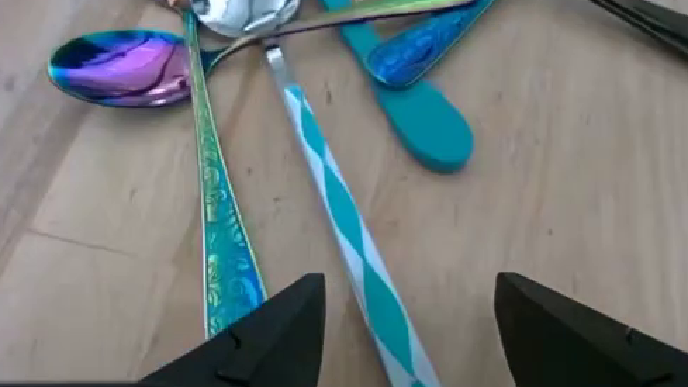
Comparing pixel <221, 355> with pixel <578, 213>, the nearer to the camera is pixel <221, 355>.
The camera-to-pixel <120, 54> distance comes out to 5.7 in.
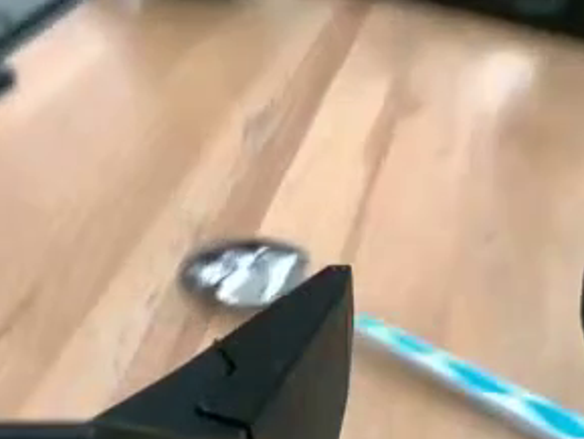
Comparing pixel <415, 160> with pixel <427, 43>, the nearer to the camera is pixel <415, 160>.
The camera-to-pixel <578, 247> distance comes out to 12.6 in.
